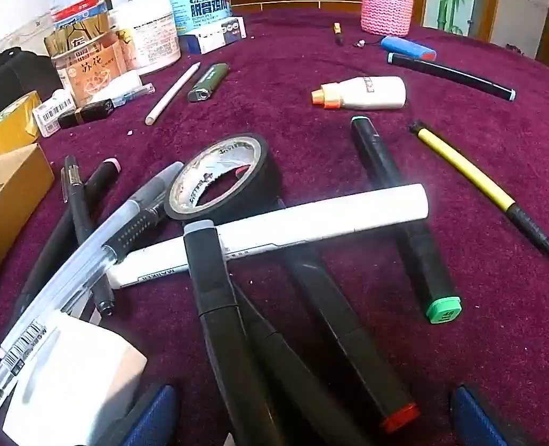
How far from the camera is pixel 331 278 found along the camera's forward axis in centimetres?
12.3

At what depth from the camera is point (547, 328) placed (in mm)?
106

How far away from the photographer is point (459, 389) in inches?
3.30

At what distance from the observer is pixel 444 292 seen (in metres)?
0.11

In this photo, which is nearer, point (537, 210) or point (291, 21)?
point (537, 210)

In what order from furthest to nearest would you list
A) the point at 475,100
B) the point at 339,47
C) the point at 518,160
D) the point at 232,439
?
the point at 339,47 → the point at 475,100 → the point at 518,160 → the point at 232,439

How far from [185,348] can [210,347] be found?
0.04 m

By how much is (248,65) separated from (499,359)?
0.36 metres

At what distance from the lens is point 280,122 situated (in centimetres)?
23.6

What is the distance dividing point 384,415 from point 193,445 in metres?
0.07

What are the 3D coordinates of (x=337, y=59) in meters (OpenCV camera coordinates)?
(0.065, -0.191, 0.340)

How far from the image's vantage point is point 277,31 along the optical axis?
0.46 m

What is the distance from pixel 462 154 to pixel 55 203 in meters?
0.29

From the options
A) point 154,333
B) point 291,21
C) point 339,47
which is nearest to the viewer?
point 154,333

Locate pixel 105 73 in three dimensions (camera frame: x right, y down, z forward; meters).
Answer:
(-0.198, -0.184, 0.320)

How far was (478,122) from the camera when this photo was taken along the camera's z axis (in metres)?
0.23

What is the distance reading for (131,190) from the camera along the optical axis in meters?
0.20

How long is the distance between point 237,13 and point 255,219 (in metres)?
0.64

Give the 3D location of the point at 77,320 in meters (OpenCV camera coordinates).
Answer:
(-0.077, 0.033, 0.105)

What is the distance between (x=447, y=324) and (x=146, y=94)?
35.1 cm

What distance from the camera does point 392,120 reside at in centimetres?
23.1

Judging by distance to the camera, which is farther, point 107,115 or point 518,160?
point 107,115

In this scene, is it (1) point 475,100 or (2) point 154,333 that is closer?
(2) point 154,333
